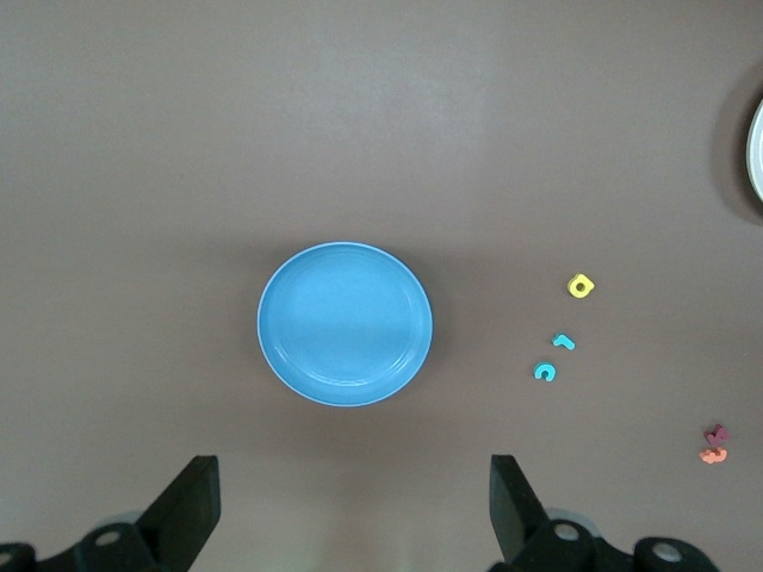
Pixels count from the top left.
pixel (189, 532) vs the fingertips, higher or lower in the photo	lower
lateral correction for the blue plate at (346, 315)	left
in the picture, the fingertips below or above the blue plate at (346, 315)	below
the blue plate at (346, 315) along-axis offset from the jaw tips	380 mm
